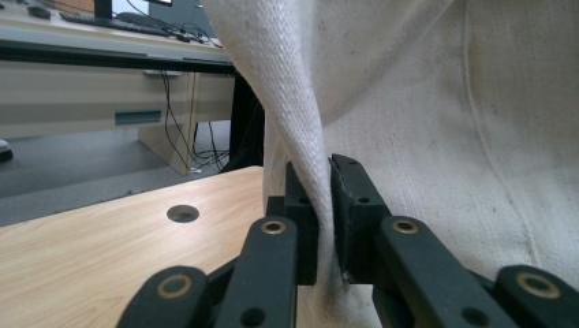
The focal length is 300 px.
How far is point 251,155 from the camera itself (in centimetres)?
155.6

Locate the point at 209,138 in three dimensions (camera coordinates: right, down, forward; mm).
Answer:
(-526, -168, 1948)

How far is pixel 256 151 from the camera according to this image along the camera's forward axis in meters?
1.546

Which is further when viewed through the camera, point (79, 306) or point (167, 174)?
point (167, 174)

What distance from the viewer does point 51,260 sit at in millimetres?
347

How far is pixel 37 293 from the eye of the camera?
0.309 m

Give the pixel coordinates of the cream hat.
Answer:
(439, 137)

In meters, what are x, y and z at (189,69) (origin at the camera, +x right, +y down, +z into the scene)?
(-0.407, -0.385, 1.195)

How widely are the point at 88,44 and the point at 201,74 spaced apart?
21.22 inches

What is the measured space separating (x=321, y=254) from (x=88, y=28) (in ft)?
4.898

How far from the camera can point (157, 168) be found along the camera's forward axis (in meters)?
1.718

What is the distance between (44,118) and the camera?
3.720 ft

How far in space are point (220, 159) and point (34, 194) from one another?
92.2 centimetres

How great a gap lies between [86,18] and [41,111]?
501mm

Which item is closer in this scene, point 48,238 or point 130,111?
point 48,238

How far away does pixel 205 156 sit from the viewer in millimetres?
1881

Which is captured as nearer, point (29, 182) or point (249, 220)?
point (249, 220)

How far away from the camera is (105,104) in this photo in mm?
1280
